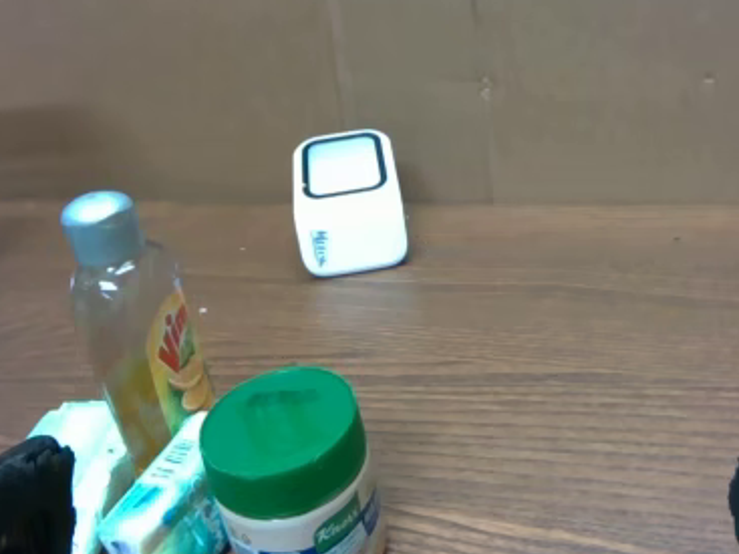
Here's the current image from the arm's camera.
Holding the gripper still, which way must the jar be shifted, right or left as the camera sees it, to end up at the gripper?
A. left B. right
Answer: B
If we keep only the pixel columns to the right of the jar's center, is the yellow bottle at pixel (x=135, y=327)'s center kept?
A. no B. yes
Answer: A
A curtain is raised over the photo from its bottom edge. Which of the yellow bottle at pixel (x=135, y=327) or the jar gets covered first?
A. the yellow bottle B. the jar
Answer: B
